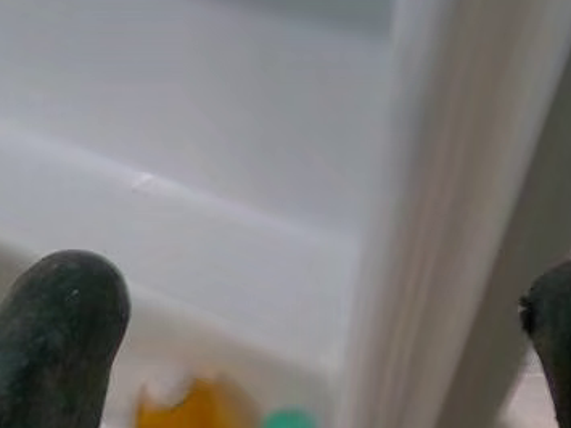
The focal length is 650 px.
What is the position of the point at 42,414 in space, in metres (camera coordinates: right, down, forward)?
(-0.026, 0.021, 0.068)

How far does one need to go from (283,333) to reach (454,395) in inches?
3.37

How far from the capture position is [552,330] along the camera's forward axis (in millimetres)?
93

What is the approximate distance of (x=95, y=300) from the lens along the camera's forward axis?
0.089 metres

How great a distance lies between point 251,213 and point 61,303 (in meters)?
0.221

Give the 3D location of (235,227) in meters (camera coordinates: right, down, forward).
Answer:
(-0.023, 0.007, 0.301)

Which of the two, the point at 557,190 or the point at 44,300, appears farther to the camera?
the point at 557,190

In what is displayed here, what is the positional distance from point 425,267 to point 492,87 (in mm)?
60

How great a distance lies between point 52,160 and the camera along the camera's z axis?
0.342 m

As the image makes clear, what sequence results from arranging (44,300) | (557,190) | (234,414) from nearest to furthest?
(44,300) → (557,190) → (234,414)

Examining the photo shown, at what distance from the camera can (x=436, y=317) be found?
21.6 centimetres

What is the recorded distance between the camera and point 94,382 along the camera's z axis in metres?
0.085

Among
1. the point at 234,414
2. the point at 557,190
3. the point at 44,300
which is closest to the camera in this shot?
the point at 44,300

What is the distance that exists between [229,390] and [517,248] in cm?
24.3

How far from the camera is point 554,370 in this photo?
0.301ft

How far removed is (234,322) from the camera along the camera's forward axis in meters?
0.264

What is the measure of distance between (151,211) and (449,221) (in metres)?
0.167

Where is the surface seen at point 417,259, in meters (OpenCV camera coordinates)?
(0.039, 0.014, 0.193)

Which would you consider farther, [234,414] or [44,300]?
[234,414]

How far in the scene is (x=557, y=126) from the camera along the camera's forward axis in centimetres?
19.9

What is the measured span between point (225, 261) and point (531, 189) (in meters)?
0.133

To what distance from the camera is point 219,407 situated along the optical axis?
1.390ft
